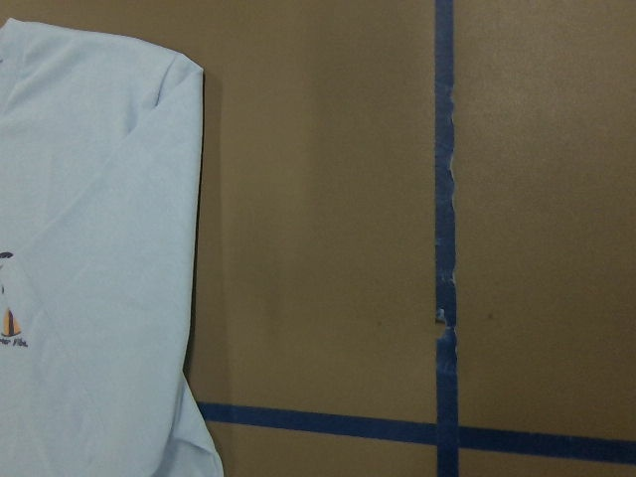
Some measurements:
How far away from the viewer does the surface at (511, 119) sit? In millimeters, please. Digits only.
239
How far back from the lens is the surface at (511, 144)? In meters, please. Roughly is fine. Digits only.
0.24
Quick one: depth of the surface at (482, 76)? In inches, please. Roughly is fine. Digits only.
10
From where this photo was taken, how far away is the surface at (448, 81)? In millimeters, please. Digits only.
252
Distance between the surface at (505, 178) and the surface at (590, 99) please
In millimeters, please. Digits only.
56
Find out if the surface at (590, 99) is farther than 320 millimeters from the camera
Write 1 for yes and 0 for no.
0
